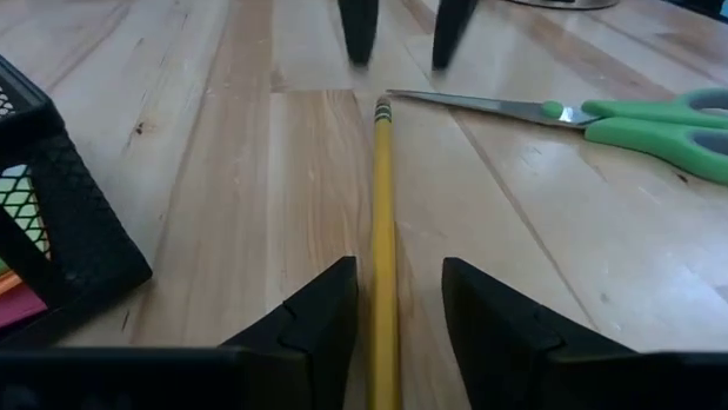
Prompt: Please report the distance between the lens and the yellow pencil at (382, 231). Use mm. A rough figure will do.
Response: 74 mm

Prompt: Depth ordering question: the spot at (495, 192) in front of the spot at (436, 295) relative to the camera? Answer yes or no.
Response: No

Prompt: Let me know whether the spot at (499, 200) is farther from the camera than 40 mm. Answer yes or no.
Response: Yes

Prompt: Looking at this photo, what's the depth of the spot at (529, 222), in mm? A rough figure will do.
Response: 88 mm

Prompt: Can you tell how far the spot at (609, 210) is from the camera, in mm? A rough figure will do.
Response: 88 mm

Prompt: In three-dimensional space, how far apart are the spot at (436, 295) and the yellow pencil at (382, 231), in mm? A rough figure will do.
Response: 16 mm

